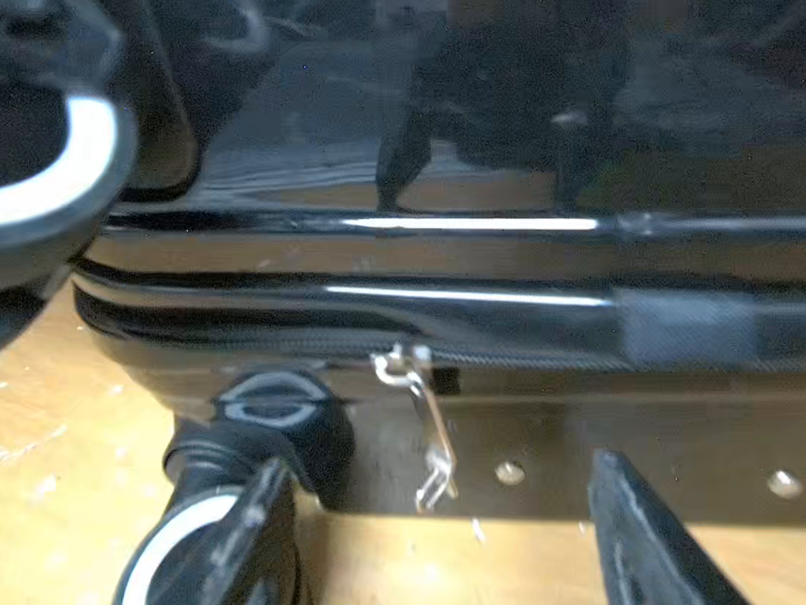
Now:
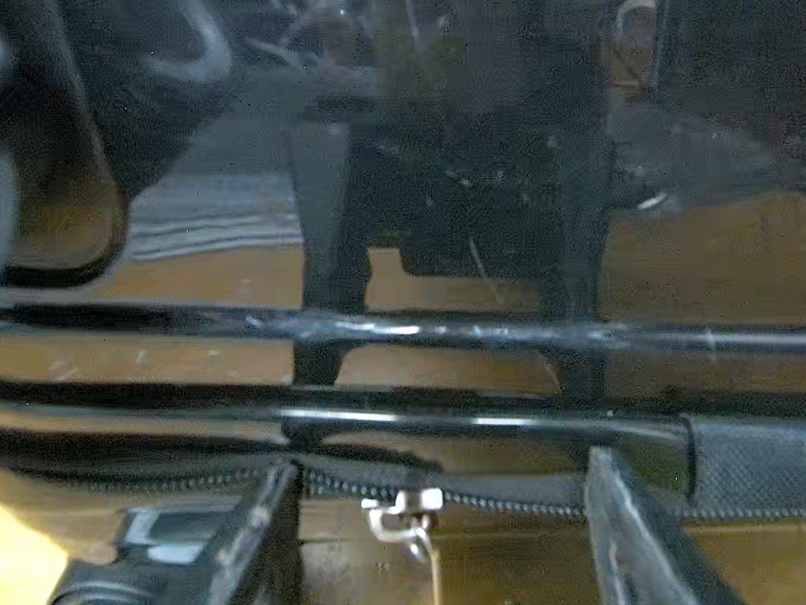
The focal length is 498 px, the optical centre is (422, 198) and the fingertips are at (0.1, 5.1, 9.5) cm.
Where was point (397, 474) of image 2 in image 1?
[404, 337]
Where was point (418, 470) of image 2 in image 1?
[420, 335]
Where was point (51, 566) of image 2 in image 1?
[163, 436]
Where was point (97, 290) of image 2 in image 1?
[186, 202]
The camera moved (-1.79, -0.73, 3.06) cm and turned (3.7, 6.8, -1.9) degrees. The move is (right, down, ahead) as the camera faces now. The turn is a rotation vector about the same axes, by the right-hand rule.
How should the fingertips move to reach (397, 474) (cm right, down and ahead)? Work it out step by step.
Same point in image 1: (404, 337)
Lens distortion: small
With the camera's turn undone = (404, 337) rotated by (-3.7, -6.8, 1.9) degrees = (338, 373)
Disparity in y = 373 - 474 = -101 px
Pixels from centre = 373 - 198 = 175 px
Depth = (focal length * move down - pixels from centre * move ahead) / disparity = (498 * (-0.73) - 175 * 3.06) / (-101) = (-363.54 - 535.5) / (-101) = -899.04 / (-101) = 8.9 cm
Right of the camera ≈ -0.4 cm
Down from the camera ≈ 4.6 cm
From the fingertips = (right, down, depth) - fingertips = (-0.4, 4.6, 8.9) - (0.1, 5.1, 9.5) = (-0.5, -0.5, -0.6) cm
Between the fingers? yes
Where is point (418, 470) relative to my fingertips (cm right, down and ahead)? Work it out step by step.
Same point in image 1: (420, 335)
Lens distortion: small
With the camera's turn undone = (420, 335) rotated by (-3.7, -6.8, 1.9) degrees = (355, 370)
Disparity in y = 370 - 470 = -100 px
Pixels from centre = 370 - 198 = 172 px
Depth = (focal length * move down - pixels from centre * move ahead) / disparity = (498 * (-0.73) - 172 * 3.06) / (-100) = (-363.54 - 526.32) / (-100) = -889.86 / (-100) = 8.9 cm
Right of the camera ≈ -0.1 cm
Down from the camera ≈ 4.5 cm
From the fingertips = (right, down, depth) - fingertips = (-0.1, 4.5, 8.9) - (0.1, 5.1, 9.5) = (-0.2, -0.6, -0.6) cm
Between the fingers? yes
